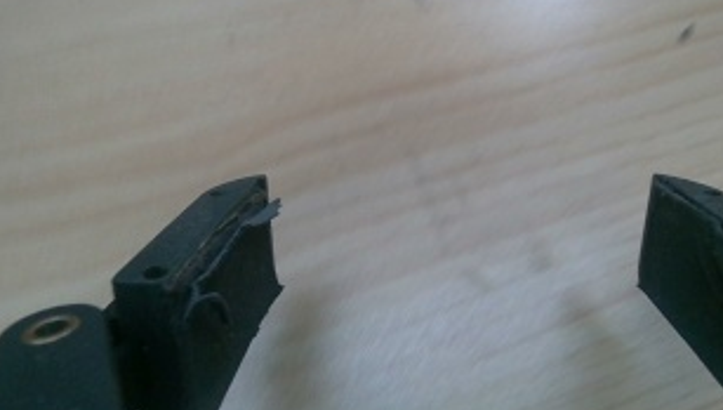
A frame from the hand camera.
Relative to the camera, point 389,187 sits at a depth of 14cm.
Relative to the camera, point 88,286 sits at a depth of 13cm.
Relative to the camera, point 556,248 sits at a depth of 13cm.
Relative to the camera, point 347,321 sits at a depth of 12cm.
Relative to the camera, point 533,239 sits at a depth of 13cm.
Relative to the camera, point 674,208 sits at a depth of 8cm.
